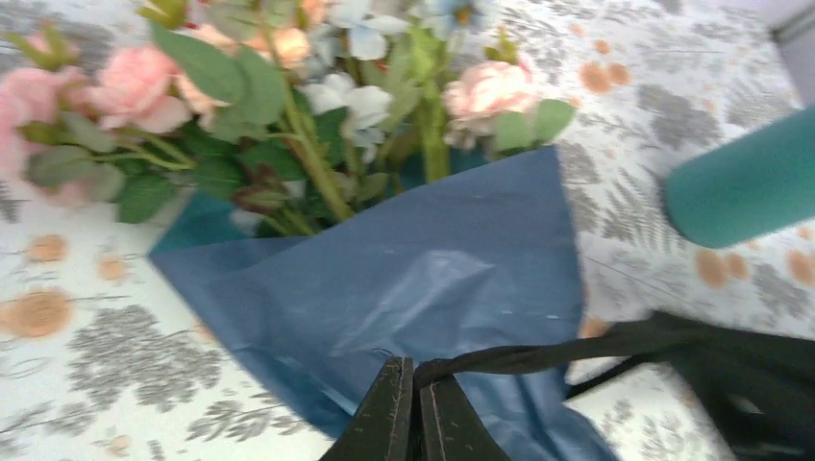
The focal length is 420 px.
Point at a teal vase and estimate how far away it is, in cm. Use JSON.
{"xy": [739, 192], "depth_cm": 36.9}
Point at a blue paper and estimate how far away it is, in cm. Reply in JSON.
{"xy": [439, 278], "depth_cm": 23.0}
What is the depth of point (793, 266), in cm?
47.5
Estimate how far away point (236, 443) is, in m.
0.254
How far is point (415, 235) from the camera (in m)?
0.237
